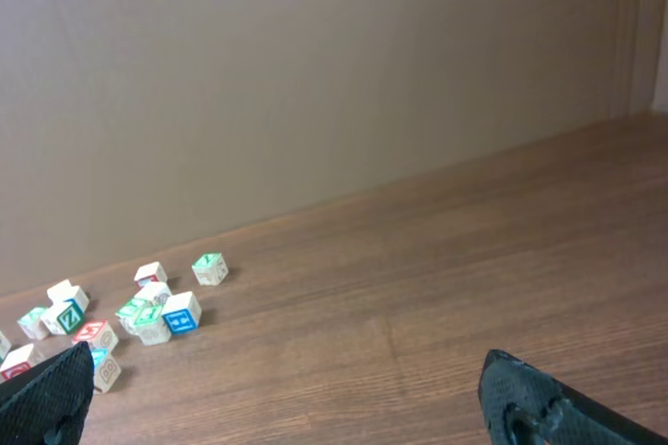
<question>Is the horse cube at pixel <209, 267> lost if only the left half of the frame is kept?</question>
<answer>No.</answer>
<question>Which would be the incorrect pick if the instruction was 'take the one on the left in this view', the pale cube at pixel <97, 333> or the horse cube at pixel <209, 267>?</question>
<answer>The horse cube.</answer>
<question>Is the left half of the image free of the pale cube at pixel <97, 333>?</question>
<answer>No.</answer>
